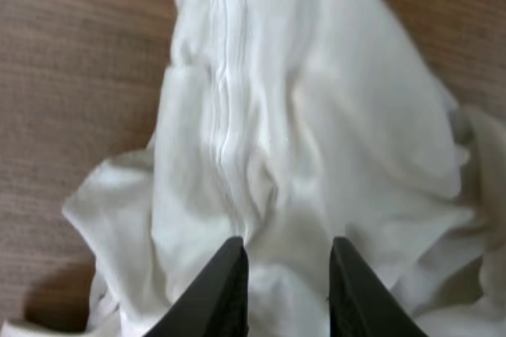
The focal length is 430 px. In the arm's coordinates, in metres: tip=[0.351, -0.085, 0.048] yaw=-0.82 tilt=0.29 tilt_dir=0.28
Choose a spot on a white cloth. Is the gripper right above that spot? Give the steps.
White cloth: pixel (316, 145)
Where the gripper would land: (273, 195)
Error right in the picture ≈ 0.013 m
Error up in the picture ≈ 0.014 m
Picture right, in the arm's axes = (cos(yaw), sin(yaw)) = (cos(-0.82), sin(-0.82)) = (0.682, -0.731)
Picture up, in the arm's axes = (-sin(yaw), cos(yaw)) = (0.731, 0.682)
Move = error right * picture right + error up * picture up = 0.013 * (0.682, -0.731) + 0.014 * (0.731, 0.682) = (0.019, 0.000) m
New position = tip + move = (0.351, -0.085) + (0.019, 0.000) = (0.370, -0.085) m
Length of the move = sqrt(0.019^2 + 0.000^2) = 0.019 m
Lined up (within 0.02 m)? 0.019 < 0.02, so yes
